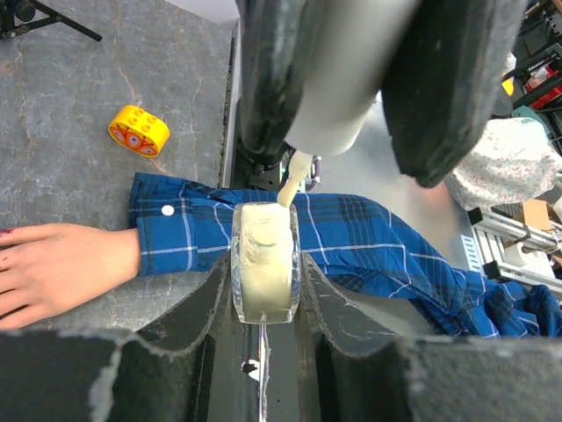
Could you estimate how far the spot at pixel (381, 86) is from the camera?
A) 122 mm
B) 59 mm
B
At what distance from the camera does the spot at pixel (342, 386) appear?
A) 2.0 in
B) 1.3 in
A
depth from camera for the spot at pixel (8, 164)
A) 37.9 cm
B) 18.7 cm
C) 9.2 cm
A
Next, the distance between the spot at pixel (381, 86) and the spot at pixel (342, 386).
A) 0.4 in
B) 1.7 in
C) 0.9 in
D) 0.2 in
B
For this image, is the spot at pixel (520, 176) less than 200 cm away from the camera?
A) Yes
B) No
A
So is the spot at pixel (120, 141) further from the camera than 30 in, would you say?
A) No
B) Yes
A
